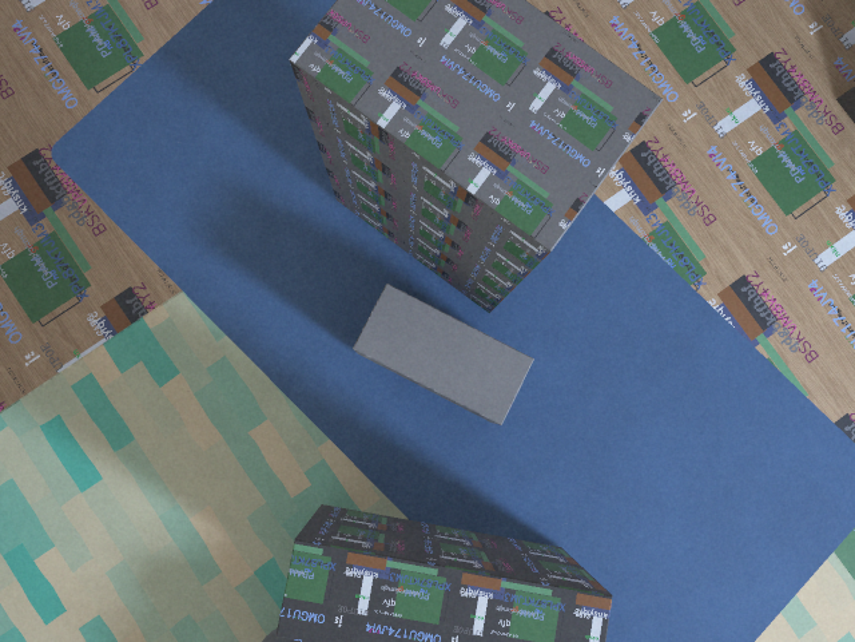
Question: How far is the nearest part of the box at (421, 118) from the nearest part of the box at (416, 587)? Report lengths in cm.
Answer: Around 16.9 centimetres.

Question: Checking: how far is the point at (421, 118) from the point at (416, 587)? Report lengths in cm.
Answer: Around 26.1 centimetres.

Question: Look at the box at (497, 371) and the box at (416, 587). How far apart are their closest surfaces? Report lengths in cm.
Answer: Around 8.4 centimetres.

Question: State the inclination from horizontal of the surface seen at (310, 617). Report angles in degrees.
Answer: Around 0°.

